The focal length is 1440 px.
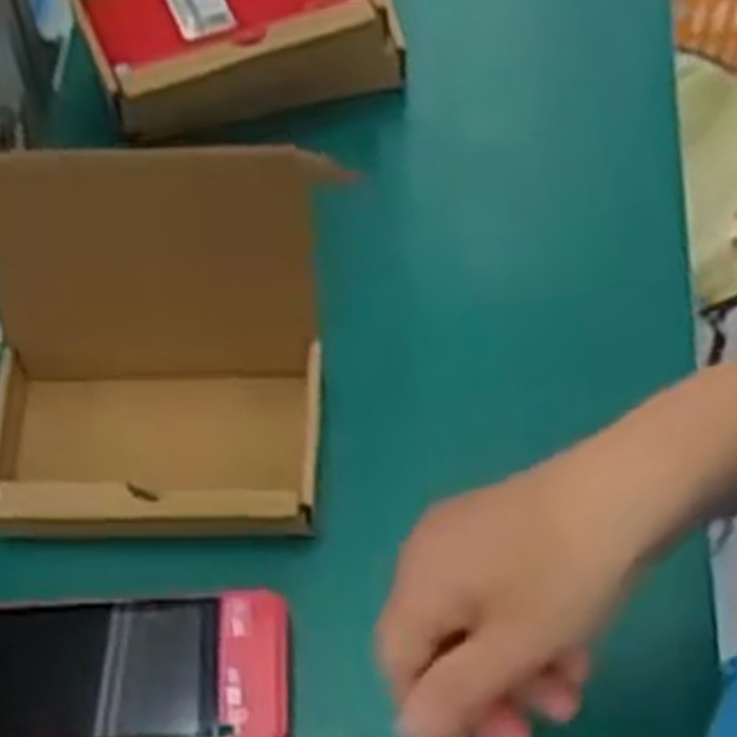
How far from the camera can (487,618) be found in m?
0.437

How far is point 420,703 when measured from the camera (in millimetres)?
456

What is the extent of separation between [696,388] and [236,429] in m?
0.244

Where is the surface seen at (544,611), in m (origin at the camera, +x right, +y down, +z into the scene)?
(0.052, 0.072, 0.429)

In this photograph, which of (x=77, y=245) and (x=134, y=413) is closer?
(x=77, y=245)

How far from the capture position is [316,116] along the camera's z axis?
0.729 m

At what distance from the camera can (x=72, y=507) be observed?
22.30 inches

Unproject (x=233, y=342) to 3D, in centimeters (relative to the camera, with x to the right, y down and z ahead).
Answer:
(-5.7, -1.1, 61.1)

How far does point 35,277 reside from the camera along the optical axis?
57.5cm

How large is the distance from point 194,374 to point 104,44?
172 mm

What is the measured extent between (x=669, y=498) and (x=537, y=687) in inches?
3.22

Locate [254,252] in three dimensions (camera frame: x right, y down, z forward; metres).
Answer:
(-0.045, -0.046, 0.571)

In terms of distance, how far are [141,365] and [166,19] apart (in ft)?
0.619

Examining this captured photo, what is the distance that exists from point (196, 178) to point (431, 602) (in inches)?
7.33

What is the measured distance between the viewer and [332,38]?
0.696 metres

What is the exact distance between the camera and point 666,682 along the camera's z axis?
1.835 feet

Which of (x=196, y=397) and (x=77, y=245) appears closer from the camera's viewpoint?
(x=77, y=245)

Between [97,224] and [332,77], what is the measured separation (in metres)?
0.203

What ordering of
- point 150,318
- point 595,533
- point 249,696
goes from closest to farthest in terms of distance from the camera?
point 595,533, point 249,696, point 150,318

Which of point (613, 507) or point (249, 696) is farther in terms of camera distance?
point (249, 696)

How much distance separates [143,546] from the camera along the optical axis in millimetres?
569

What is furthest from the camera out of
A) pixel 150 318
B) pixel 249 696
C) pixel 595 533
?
pixel 150 318

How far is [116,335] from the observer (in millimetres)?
604
